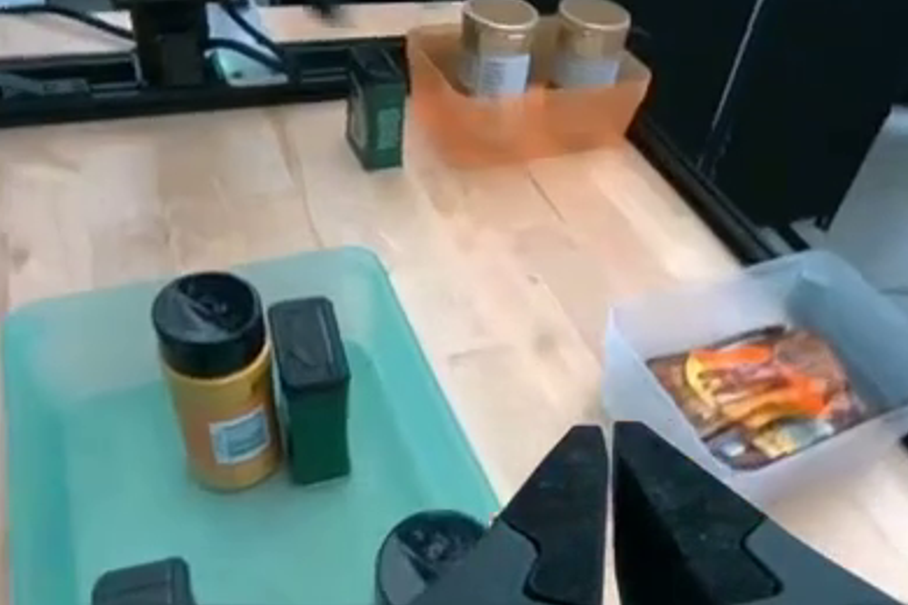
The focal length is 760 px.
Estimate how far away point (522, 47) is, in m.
0.567
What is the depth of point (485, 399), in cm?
45.3
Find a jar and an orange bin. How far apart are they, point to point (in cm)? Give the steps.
Jar: pixel (497, 29), depth ≈ 55.1 cm
Orange bin: pixel (487, 131), depth ≈ 59.0 cm
Offset in the image plane ≈ 6.6 cm
Depth offset = 59.0 − 55.1 = 3.9 cm
Total distance = √(offset in the image plane² + depth offset²) = √(6.6² + 3.9²) = 7.7 cm
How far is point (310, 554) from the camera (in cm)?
36.7
